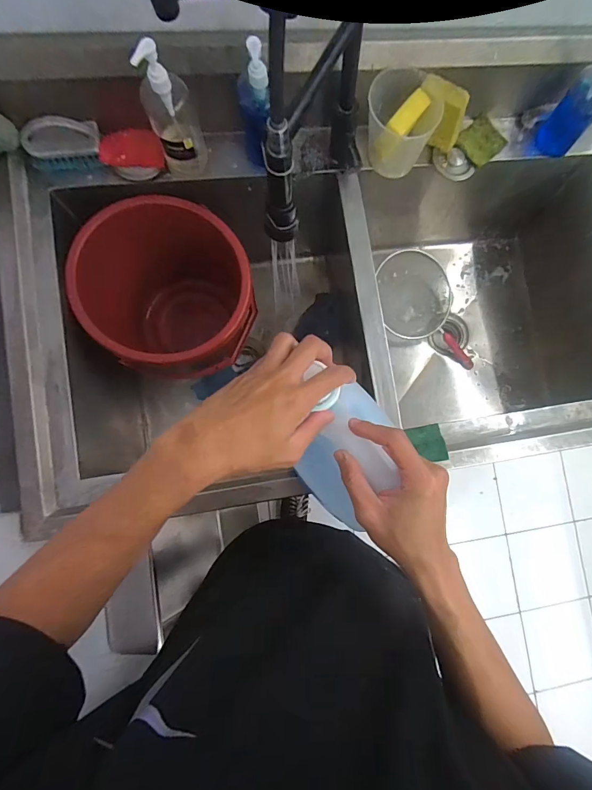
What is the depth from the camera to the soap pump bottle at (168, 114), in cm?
60.9
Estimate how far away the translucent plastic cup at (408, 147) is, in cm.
70.1
